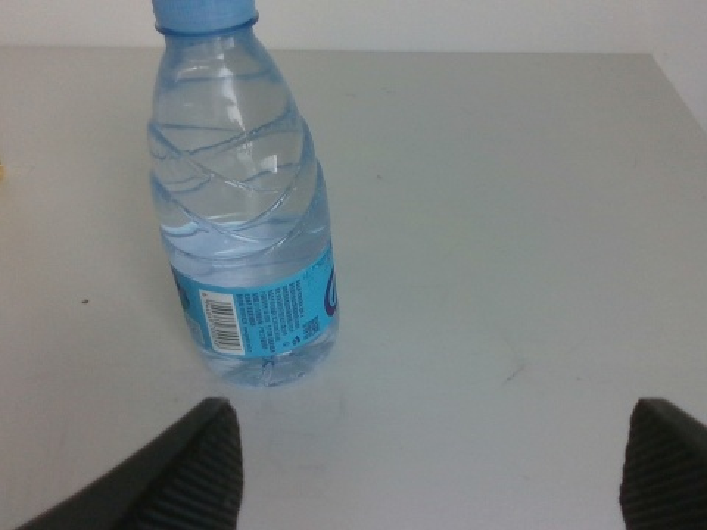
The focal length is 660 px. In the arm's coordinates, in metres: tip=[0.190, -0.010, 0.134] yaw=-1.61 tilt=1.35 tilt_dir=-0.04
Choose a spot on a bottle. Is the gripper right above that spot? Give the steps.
Bottle: at (239, 183)
Going straight down, the gripper lands: below the image
Gap right in the image ≈ -0.060 m
Gap up in the image ≈ 0.123 m
Image right, in the arm's axes = (cos(yaw), sin(yaw)) = (cos(-1.61), sin(-1.61)) = (-0.039, -0.999)
Image up, in the arm's axes = (-sin(yaw), cos(yaw)) = (0.999, -0.039)
Move = gap right * image right + gap up * image up = -0.060 * (-0.039, -0.999) + 0.123 * (0.999, -0.039) = (0.125, 0.055) m
New position = tip + move = (0.190, -0.010) + (0.125, 0.055) = (0.315, 0.045) m
Length of the move = sqrt(0.125^2 + 0.055^2) = 0.137 m
Lined up (within 0.02 m)? 0.137 >= 0.02, so no
